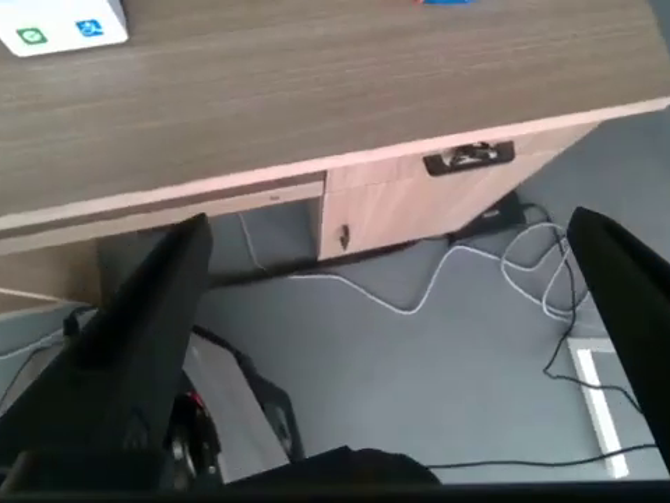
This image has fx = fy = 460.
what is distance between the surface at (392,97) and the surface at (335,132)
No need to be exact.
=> 7 centimetres.
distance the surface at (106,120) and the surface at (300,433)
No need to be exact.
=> 86 centimetres.
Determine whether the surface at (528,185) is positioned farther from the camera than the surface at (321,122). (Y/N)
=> Y.
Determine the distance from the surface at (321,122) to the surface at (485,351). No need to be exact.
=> 89 centimetres.
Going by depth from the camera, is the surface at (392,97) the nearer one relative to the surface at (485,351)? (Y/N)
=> Y.
